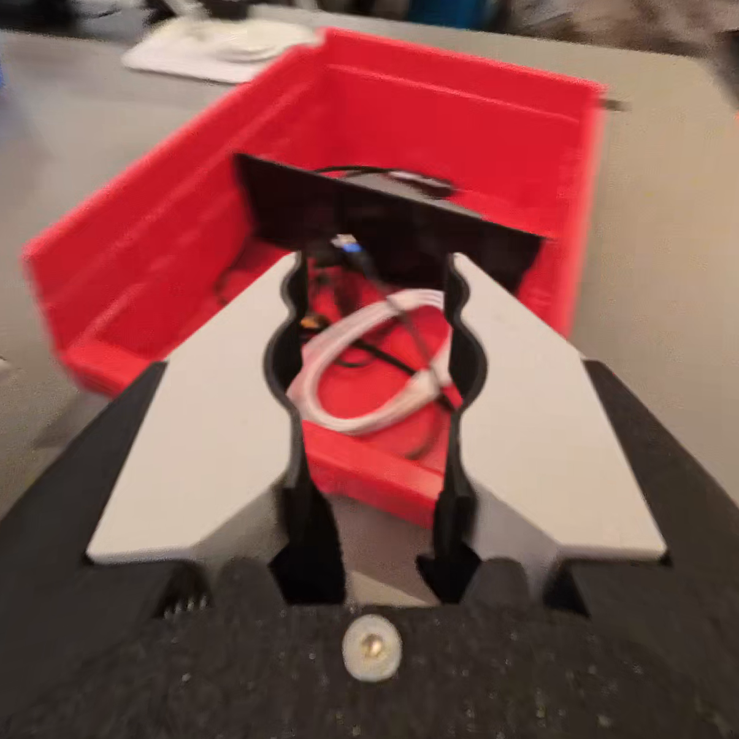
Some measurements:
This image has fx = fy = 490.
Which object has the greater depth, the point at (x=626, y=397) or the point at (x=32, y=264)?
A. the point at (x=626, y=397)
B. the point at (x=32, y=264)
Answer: B
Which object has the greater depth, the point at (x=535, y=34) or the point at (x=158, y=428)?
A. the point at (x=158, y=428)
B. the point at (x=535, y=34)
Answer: B
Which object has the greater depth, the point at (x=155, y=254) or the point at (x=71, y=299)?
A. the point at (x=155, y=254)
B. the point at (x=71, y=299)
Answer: A
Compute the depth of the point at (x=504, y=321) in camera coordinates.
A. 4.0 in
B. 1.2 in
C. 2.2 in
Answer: A
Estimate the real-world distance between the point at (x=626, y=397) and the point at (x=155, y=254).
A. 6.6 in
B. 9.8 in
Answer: B
